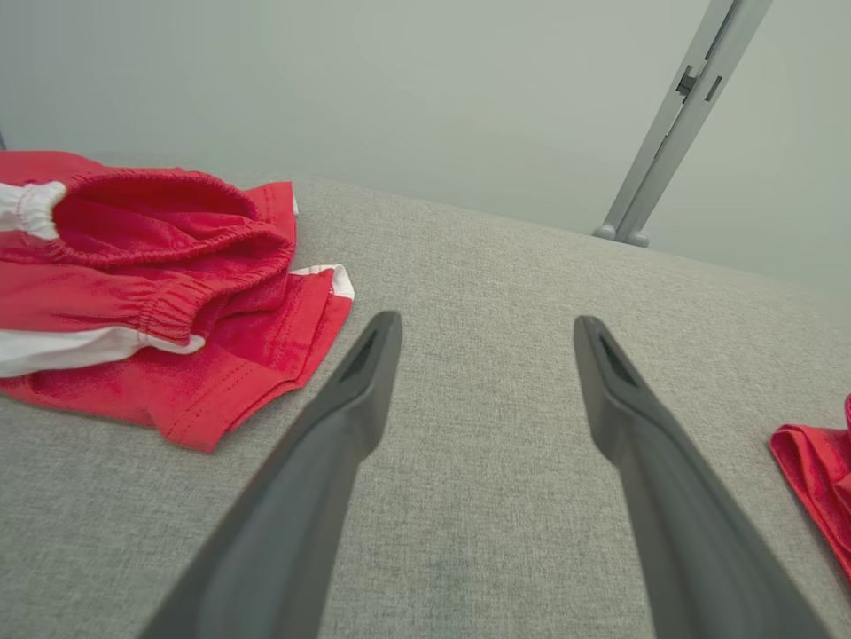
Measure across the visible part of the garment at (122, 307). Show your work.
Actual span ≈ 10.7 cm
Opposite edges: (108, 415), (141, 168)
Span in pixels = √((141 - 108)² + (415 - 168)²) = 249 px
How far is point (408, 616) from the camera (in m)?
0.149
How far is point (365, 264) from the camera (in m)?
0.280
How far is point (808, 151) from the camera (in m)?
0.649
